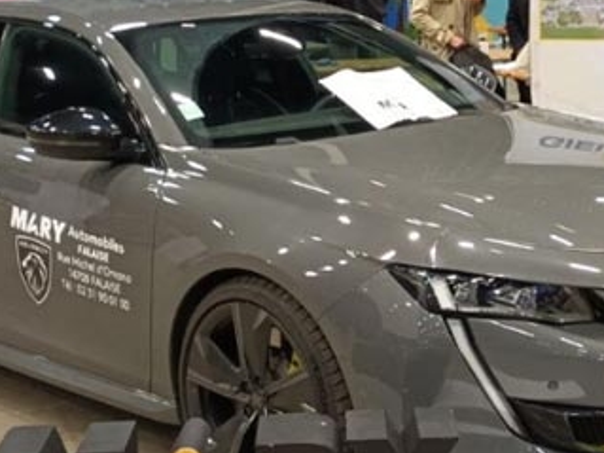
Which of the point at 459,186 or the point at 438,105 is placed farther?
the point at 438,105

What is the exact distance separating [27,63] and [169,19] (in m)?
0.45

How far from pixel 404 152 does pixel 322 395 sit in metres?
0.74

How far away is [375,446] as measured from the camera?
284 centimetres

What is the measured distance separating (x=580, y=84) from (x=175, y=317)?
3.12 metres

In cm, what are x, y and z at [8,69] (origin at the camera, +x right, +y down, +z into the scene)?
(-84, -45, 442)

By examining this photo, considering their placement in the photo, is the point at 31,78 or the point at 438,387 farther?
the point at 31,78

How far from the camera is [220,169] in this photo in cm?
367

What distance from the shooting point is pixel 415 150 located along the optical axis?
3796 millimetres

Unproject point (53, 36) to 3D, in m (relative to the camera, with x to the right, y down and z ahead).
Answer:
(-0.69, -0.53, 4.28)

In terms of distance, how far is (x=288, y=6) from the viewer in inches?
178

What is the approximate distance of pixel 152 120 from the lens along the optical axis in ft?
12.7

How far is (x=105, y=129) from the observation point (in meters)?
3.81

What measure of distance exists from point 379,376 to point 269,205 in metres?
0.53

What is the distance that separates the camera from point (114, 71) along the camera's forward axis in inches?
158

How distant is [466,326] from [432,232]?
24 cm

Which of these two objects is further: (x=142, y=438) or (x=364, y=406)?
(x=142, y=438)

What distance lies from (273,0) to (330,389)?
163 cm

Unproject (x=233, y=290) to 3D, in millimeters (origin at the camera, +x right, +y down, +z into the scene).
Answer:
(-158, 151, 3524)

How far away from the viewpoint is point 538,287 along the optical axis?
10.4 feet

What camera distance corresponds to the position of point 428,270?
321cm
